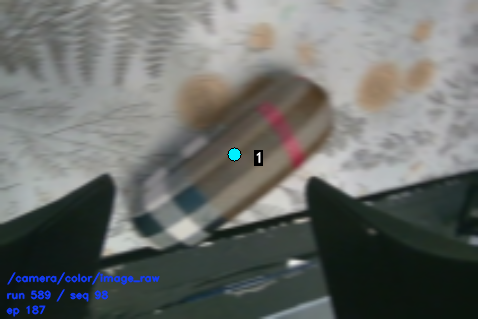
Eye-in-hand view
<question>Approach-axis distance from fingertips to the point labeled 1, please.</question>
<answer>Roughly 4.3cm</answer>
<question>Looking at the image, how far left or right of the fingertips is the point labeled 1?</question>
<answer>1.4cm to the right</answer>
